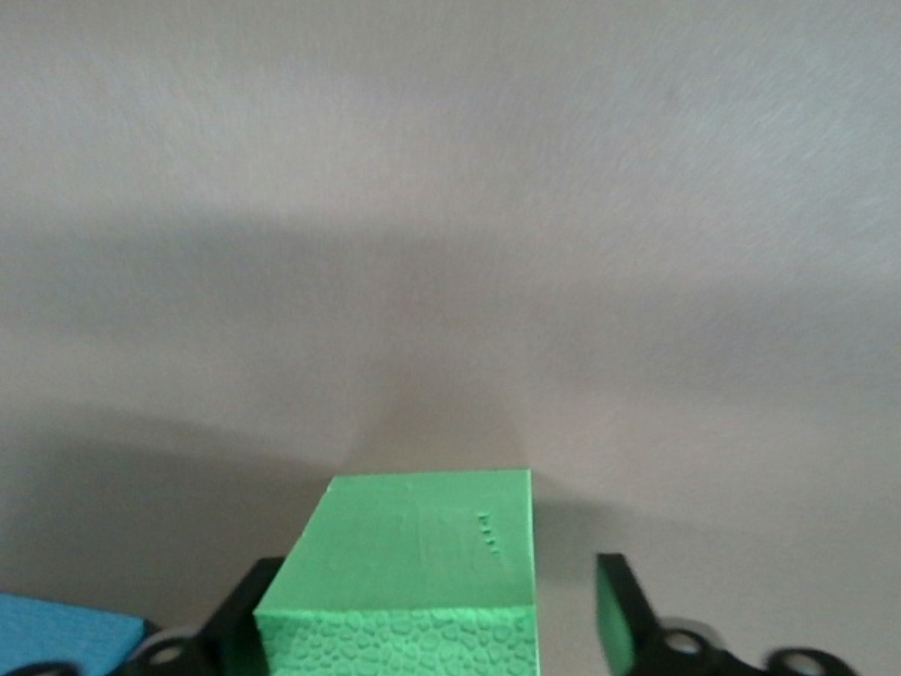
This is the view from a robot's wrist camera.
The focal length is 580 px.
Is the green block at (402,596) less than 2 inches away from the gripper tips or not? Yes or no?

yes

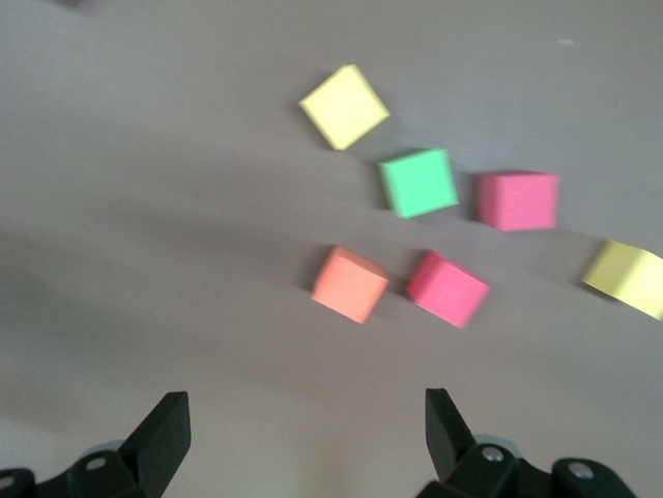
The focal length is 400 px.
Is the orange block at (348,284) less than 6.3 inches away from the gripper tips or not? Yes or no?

no

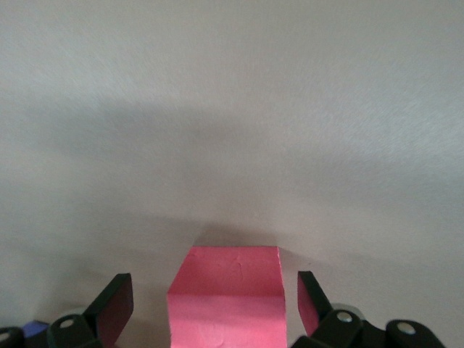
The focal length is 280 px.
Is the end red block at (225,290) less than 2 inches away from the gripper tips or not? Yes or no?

yes

